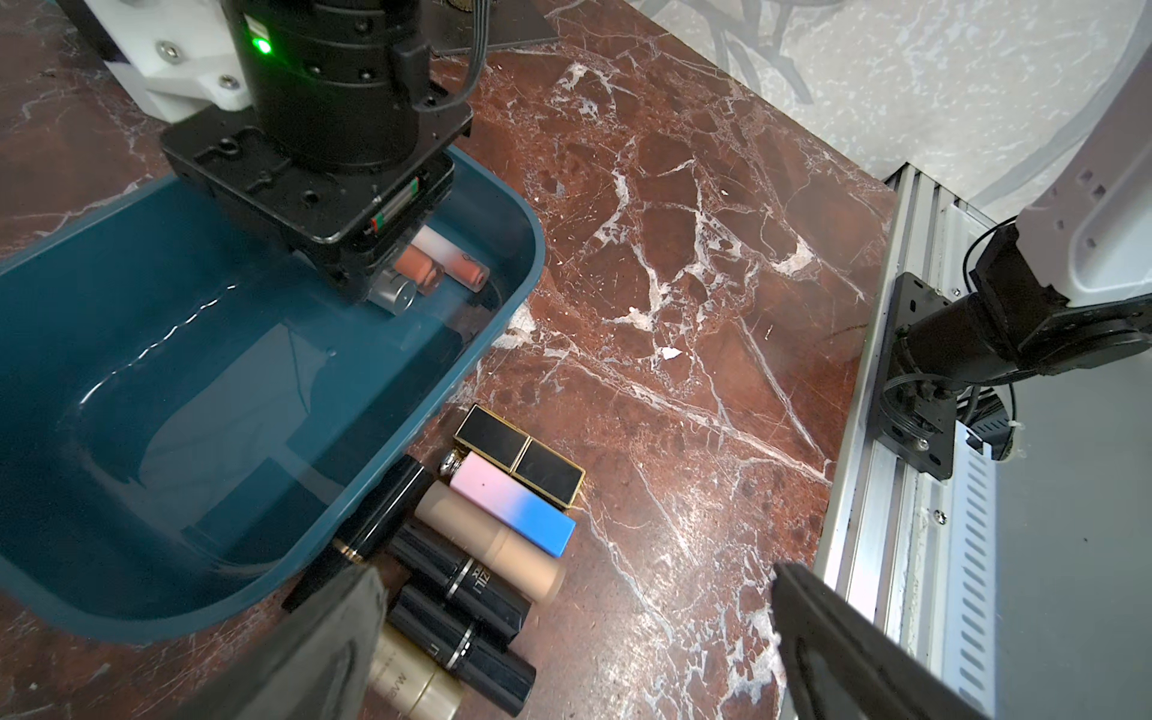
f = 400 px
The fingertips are 144 millimetres off the table.
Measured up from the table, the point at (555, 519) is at 19 millimetres.
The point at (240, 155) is 126 millimetres above the table.
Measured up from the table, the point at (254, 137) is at 126 millimetres.
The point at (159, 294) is 28 millimetres above the table.
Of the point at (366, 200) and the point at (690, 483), the point at (690, 483) is lower.
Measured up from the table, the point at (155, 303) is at 24 millimetres.
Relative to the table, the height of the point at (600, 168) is 0 millimetres.
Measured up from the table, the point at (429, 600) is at 16 millimetres.
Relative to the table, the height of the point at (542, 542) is 18 millimetres.
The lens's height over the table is 249 millimetres.
